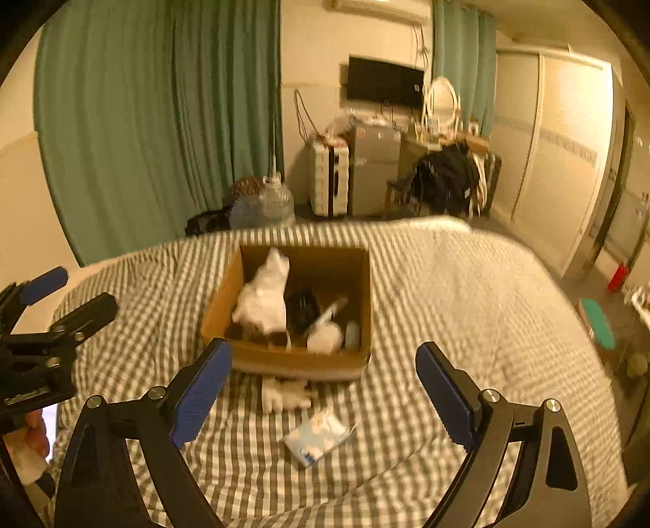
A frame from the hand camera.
The open cardboard box at pixel x=301, y=362 is how far from the camera?
Options: 29 cm | 16 cm | 53 cm | 94 cm
-> 29 cm
The small fridge at pixel x=374, y=171 is how far from the camera?
Options: 134 cm | 95 cm | 188 cm
-> 188 cm
Pixel x=232, y=444 is how far from the camera?
Options: 27 cm | 264 cm | 58 cm | 124 cm
-> 27 cm
The bed at pixel x=467, y=305 is how far from the camera?
Options: 46 cm | 221 cm | 101 cm | 484 cm
-> 46 cm
The flat light-blue packet at pixel x=317, y=441 is how far from the camera?
Options: 38 cm | 13 cm | 19 cm | 27 cm
-> 27 cm
